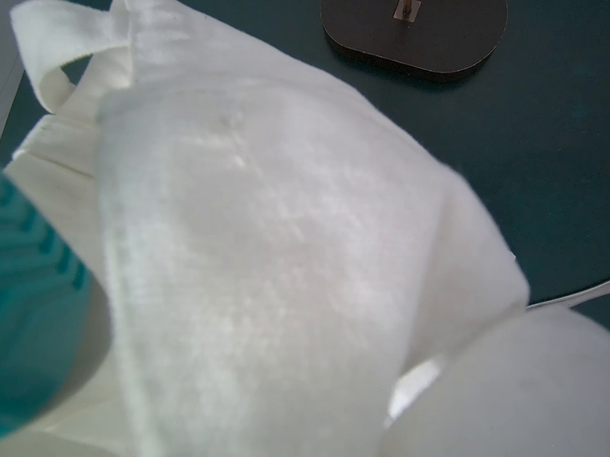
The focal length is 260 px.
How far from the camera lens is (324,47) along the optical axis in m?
0.348

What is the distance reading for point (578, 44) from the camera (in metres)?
0.277

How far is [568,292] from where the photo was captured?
263 mm

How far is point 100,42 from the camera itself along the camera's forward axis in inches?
4.10

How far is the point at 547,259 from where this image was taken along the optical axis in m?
0.269

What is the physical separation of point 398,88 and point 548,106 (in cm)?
16.3

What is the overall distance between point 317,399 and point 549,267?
0.987 ft

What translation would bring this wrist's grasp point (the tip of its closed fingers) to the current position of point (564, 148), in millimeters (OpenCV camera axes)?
(276, -131, 178)

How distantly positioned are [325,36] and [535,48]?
24.8 centimetres

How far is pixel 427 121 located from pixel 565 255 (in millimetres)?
199

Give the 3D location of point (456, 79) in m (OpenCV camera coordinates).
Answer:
(0.181, -0.166, 0.301)

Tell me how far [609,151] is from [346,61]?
0.305 metres

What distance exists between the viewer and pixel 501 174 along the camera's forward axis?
28.4 cm

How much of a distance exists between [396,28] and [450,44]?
0.215ft

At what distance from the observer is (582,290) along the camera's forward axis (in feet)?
0.855

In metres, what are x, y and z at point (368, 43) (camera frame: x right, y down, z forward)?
(0.079, -0.215, 0.315)

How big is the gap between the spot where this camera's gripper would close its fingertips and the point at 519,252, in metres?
0.292

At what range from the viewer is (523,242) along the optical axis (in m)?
0.275

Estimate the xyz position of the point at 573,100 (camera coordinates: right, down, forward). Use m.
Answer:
(0.295, -0.131, 0.274)

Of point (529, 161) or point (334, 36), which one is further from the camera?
point (334, 36)

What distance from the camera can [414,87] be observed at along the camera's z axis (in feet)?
1.032

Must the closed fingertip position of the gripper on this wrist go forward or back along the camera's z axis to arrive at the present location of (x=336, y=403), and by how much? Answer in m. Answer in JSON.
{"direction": "back", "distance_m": 0.025}
